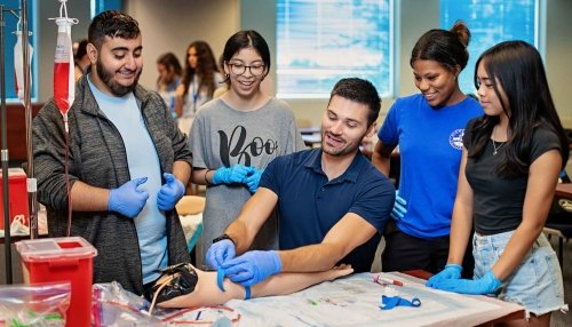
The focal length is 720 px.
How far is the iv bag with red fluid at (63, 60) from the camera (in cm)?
162.0
